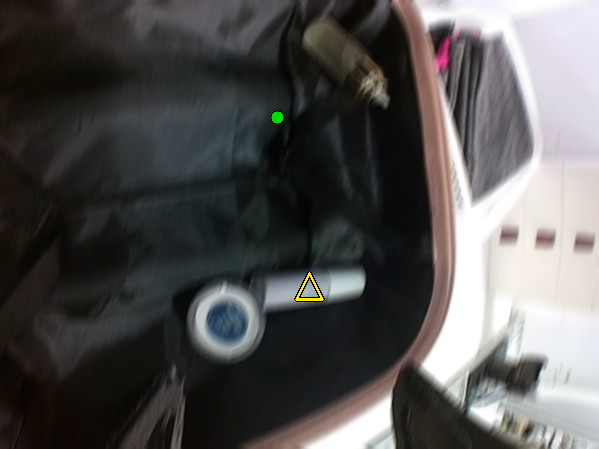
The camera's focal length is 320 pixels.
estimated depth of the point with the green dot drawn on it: 27 cm
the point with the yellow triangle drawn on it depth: 29 cm
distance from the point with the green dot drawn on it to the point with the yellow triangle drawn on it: 16 cm
